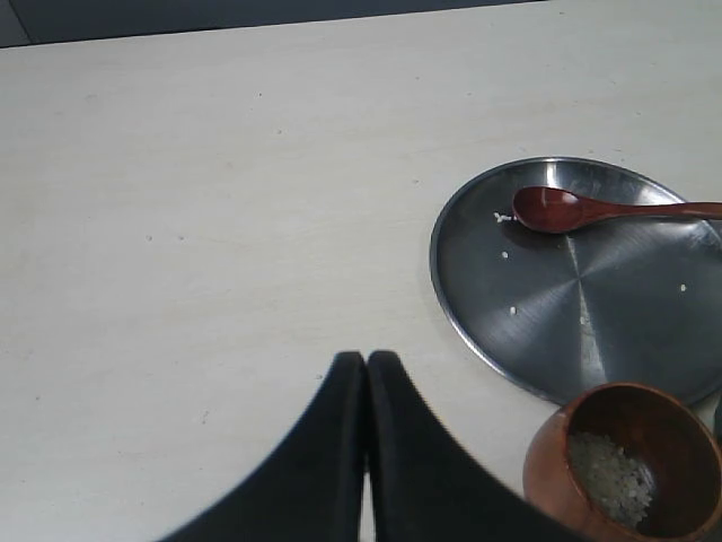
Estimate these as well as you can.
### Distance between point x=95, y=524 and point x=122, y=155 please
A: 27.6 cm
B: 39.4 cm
A

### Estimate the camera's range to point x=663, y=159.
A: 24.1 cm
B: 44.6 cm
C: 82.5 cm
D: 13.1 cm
B

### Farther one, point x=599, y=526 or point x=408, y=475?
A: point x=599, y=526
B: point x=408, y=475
A

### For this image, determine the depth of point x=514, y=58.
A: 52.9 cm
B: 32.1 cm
A

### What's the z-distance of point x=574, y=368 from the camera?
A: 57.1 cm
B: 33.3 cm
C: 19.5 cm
B

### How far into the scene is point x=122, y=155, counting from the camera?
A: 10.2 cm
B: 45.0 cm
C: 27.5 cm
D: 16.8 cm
B

